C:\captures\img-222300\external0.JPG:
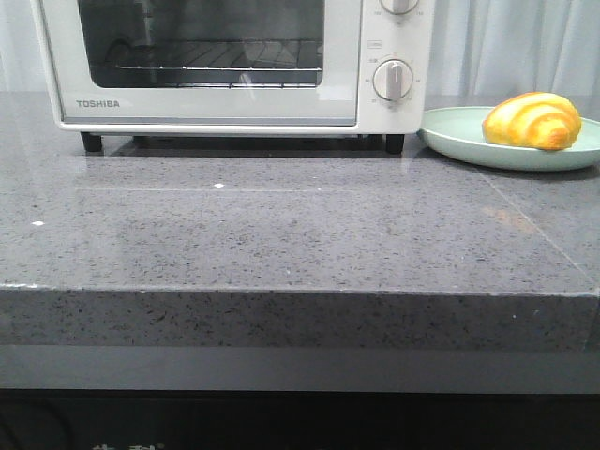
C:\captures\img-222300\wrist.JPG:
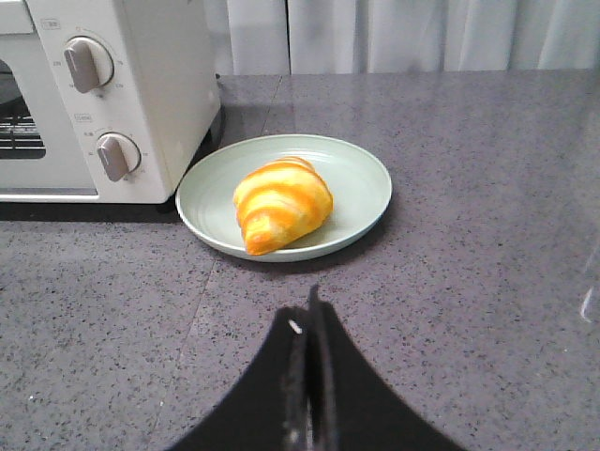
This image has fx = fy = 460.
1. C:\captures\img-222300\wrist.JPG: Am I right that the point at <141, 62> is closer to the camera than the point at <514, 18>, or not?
Yes.
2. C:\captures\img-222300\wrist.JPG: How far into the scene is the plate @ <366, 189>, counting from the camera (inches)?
17.2
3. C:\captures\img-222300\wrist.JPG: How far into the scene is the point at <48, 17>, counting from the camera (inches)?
12.5
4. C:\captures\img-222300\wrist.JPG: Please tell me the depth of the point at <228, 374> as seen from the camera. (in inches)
11.6
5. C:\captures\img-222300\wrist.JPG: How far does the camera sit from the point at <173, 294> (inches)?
14.0
